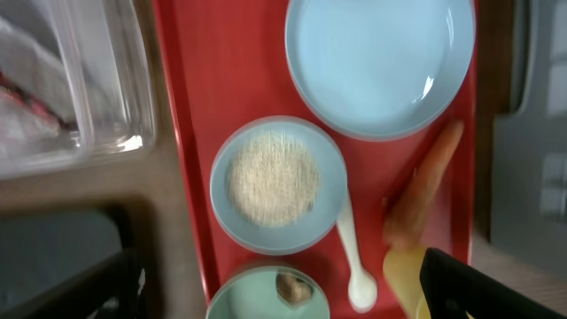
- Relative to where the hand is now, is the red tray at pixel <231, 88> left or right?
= left
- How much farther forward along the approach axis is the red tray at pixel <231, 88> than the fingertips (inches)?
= 8.0
